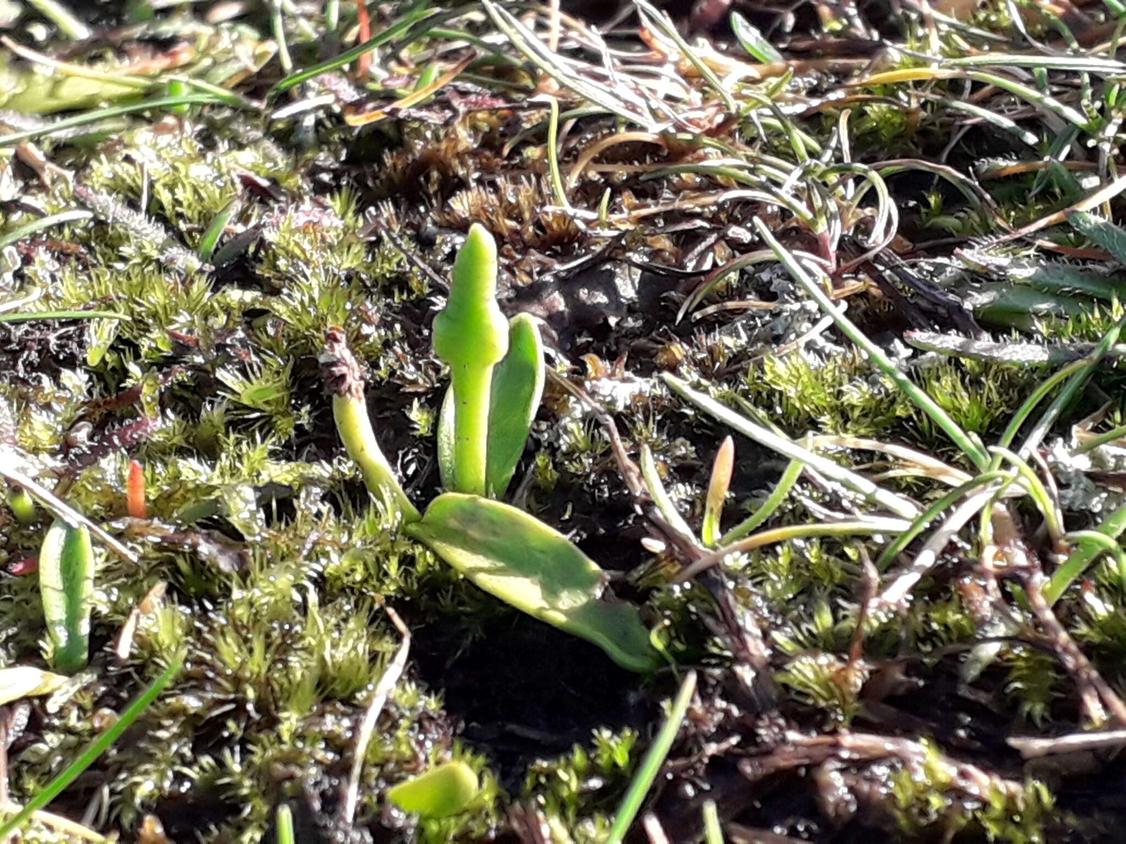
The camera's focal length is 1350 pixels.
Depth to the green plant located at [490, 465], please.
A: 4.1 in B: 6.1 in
A

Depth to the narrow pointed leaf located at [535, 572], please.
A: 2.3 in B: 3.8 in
B

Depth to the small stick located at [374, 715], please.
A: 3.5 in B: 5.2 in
A

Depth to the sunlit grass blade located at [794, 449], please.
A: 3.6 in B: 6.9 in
A

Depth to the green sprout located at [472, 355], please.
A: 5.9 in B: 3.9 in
B

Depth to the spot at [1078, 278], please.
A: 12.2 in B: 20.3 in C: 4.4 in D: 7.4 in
C

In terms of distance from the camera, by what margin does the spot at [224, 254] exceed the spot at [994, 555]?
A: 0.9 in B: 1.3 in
B

